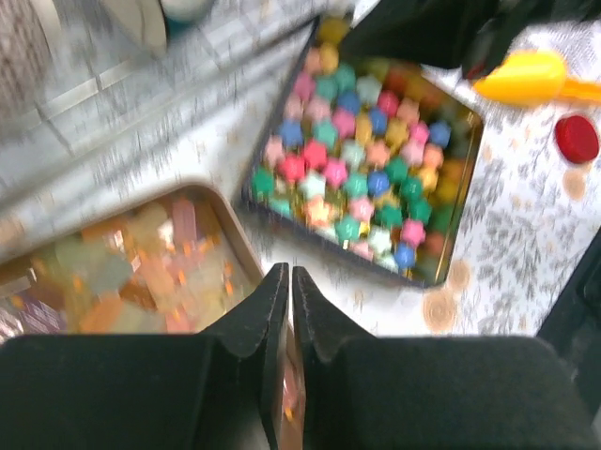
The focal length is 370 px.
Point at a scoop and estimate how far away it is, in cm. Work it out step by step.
Pixel: (532, 79)
Opposite edges: (537, 51), (537, 105)
Size in pixels = 105 − 51 = 54 px
Physical size ≈ 5.7 cm
Depth = focal length × physical size / size in pixels = 370 × 5.7 / 54 = 39.1 cm
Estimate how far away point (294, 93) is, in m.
0.299
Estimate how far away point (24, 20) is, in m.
0.153
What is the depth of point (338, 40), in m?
0.308
